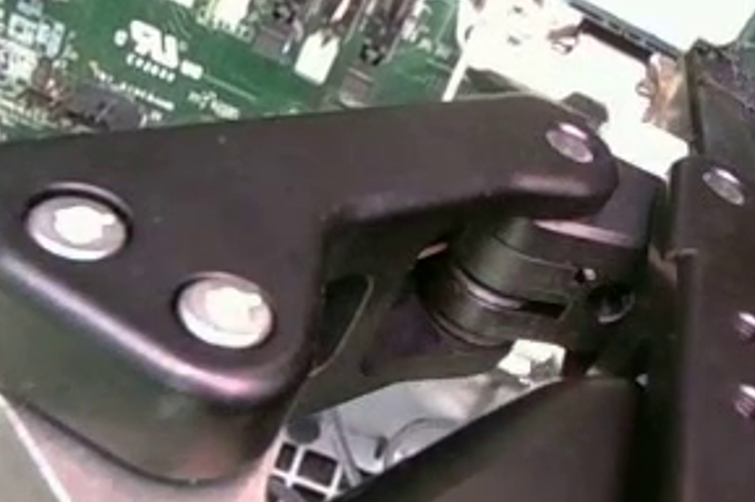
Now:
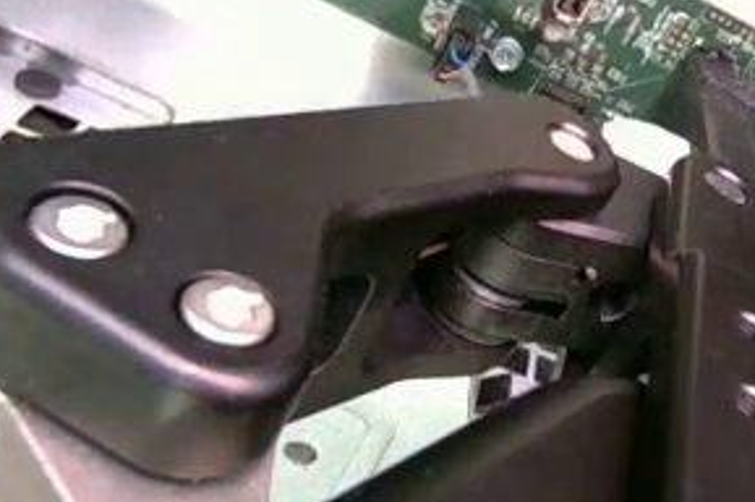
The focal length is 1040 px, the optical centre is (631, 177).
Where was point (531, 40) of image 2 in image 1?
hidden
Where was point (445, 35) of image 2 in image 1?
hidden
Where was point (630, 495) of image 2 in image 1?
on the gripper
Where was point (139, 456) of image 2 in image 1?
on the gripper
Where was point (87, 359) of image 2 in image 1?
on the gripper
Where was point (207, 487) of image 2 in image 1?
on the gripper
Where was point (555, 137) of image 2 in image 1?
on the gripper
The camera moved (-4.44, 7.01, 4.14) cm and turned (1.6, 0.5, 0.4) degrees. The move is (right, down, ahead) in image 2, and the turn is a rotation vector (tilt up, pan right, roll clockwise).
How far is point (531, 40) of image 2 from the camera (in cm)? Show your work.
Match in image 1: hidden, so can't triangulate
Estimated depth ≈ 23.6 cm
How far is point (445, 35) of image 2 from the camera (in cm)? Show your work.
Match in image 1: hidden, so can't triangulate
Estimated depth ≈ 23.4 cm
